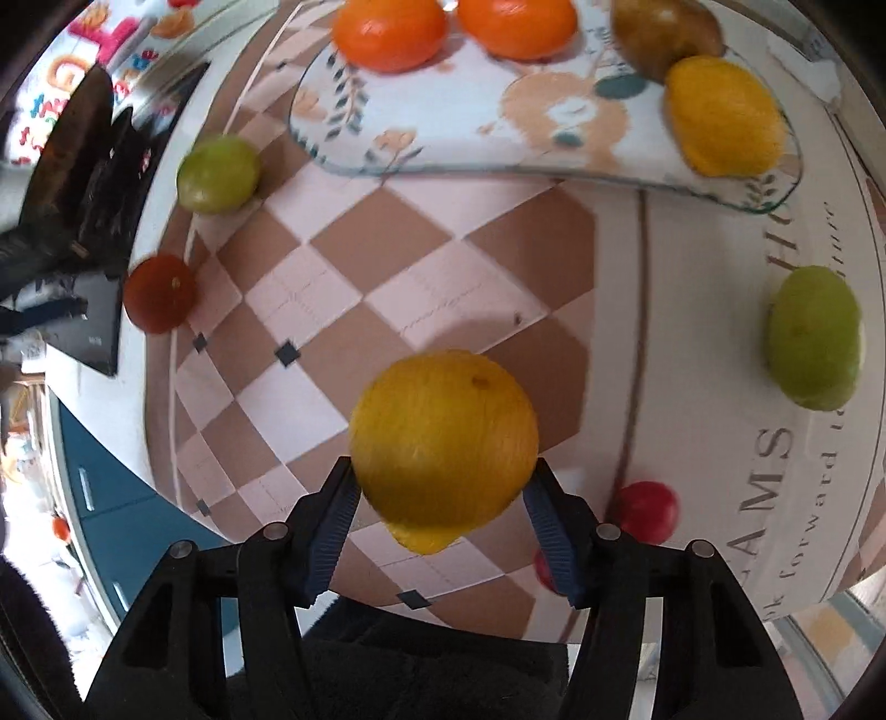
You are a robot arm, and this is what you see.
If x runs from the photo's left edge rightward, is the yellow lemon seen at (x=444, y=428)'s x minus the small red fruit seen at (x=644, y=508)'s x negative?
yes
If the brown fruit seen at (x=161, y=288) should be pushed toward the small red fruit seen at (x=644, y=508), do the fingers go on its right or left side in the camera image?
left
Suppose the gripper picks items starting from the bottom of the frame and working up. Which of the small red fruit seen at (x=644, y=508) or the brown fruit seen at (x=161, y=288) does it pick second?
the brown fruit
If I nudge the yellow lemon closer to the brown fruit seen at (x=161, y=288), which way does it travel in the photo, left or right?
left
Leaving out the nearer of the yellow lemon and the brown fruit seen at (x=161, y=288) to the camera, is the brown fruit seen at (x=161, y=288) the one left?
yes
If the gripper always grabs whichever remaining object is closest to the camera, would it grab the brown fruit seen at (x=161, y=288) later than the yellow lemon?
yes
